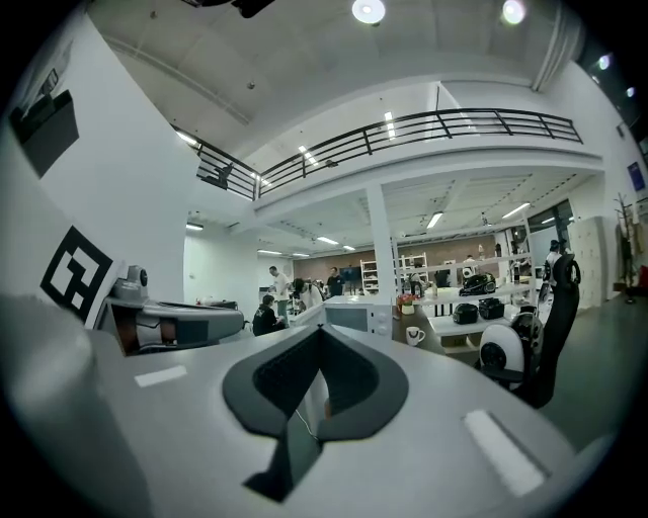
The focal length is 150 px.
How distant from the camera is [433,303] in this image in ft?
5.041

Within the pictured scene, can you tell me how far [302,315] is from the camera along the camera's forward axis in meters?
0.711

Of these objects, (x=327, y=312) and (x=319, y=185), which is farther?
(x=319, y=185)

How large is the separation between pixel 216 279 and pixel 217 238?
3.314ft

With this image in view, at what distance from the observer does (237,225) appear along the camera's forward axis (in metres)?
3.435

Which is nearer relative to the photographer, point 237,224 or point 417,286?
point 417,286

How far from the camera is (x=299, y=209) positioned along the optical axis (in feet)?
8.204

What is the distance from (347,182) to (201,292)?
3646 millimetres

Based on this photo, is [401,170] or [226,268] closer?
[401,170]

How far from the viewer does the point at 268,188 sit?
10.315 ft

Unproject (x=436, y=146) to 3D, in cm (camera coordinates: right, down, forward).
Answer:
(142.1, -135.5, 139.9)

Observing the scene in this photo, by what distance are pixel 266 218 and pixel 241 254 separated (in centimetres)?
181.6

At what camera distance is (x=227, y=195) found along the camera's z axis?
2463mm

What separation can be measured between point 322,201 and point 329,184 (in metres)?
0.281

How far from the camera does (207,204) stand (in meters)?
2.206

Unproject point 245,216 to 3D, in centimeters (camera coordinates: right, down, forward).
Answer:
(-155.2, -77.8, 283.1)

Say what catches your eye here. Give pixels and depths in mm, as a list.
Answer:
- cup [415,334]: 673 mm

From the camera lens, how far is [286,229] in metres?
3.833
